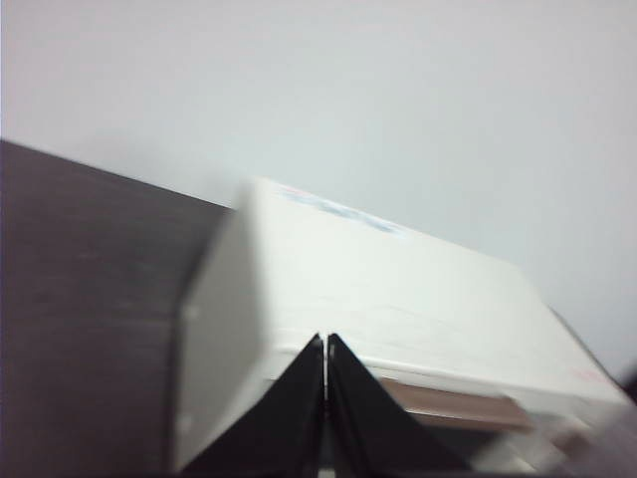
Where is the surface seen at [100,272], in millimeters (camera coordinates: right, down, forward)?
(-256, 37, 514)

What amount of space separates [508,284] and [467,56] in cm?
34.7

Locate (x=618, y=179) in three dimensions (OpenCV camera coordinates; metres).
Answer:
(0.534, -0.109, 0.829)

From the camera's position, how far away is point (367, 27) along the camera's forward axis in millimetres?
613

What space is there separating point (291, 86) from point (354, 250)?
0.346 meters

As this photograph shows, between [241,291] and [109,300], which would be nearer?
[241,291]

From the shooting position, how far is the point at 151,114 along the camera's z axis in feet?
2.092

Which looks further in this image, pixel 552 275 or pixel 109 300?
pixel 552 275

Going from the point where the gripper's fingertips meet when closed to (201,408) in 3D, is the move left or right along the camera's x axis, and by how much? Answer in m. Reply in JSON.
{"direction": "left", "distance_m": 0.095}

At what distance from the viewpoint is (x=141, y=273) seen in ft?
1.787

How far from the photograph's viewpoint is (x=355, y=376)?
94 millimetres

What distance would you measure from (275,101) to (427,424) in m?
0.499

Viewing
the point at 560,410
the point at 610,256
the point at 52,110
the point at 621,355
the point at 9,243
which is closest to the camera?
the point at 560,410

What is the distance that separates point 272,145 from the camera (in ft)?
2.278

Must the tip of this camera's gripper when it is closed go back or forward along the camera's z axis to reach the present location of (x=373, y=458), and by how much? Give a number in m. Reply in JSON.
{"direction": "back", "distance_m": 0.055}

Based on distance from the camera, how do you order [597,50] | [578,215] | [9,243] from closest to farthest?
[9,243]
[597,50]
[578,215]

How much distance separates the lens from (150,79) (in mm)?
610

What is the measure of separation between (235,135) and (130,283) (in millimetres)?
271

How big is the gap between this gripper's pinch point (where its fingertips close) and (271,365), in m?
0.159

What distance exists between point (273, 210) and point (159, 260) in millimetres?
263

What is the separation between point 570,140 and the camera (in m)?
0.767

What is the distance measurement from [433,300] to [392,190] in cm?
41.1

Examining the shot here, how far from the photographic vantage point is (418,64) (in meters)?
0.652

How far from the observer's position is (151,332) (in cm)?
48.4

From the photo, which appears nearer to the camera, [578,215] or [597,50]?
[597,50]

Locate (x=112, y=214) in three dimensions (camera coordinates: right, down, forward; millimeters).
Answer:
(-285, -33, 606)

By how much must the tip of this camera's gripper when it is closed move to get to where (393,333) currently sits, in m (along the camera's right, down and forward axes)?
(0.047, 0.037, 0.198)
